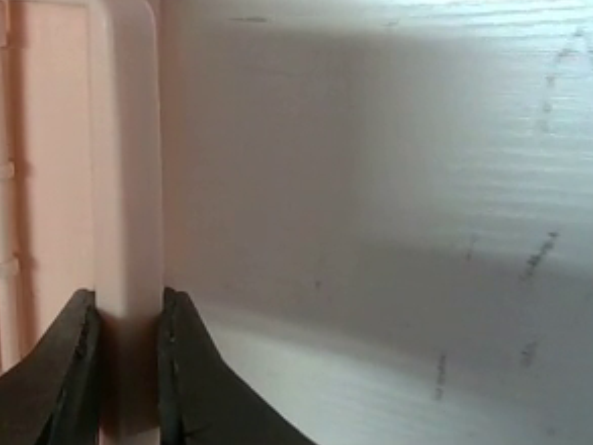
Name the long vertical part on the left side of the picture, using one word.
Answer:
Handle
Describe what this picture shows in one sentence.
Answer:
Dark gripper fingers are positioned around a pale pink vertical handle on a pink object, beside a whitish surface with dark scuff marks and shadows.
Can you tell how far the spot at pixel (205, 298) is from the camera? Roughly is fine.
Answer:
10in
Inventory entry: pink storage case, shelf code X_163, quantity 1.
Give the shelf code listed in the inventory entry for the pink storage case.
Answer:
The shelf code is X_163.
How far away from the viewer does the point @ (122, 150) sit? Roughly is fine.
Answer:
5in
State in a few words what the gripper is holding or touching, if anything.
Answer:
A pale pink bar-shaped handle
